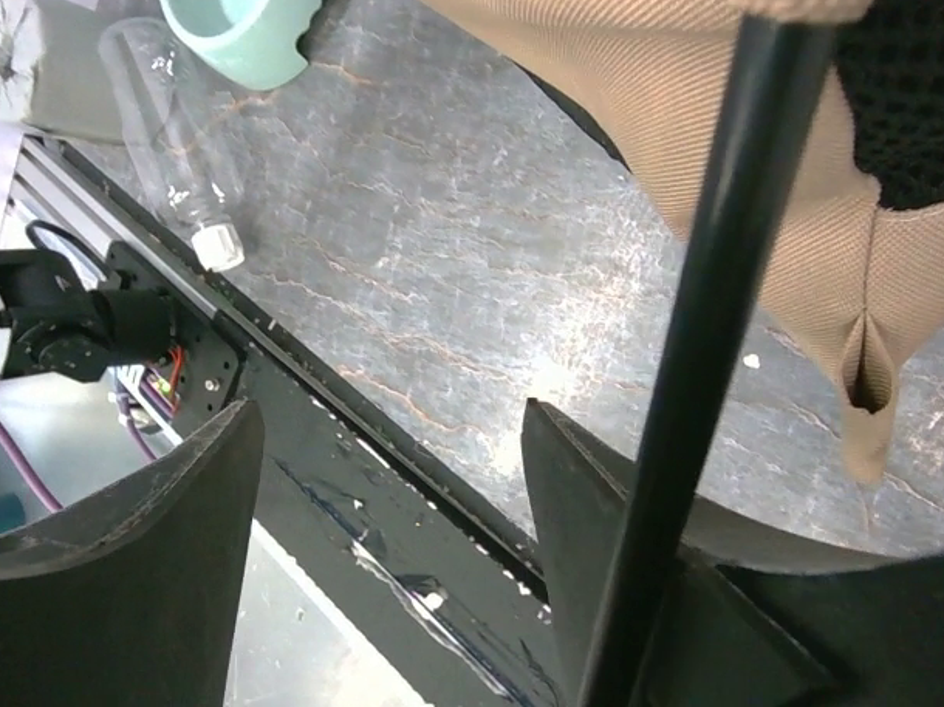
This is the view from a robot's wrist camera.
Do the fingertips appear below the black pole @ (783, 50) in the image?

Yes.

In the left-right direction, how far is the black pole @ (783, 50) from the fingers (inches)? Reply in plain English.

Measured left/right from the fingertips, the black pole @ (783, 50) sits 1.1 inches right.

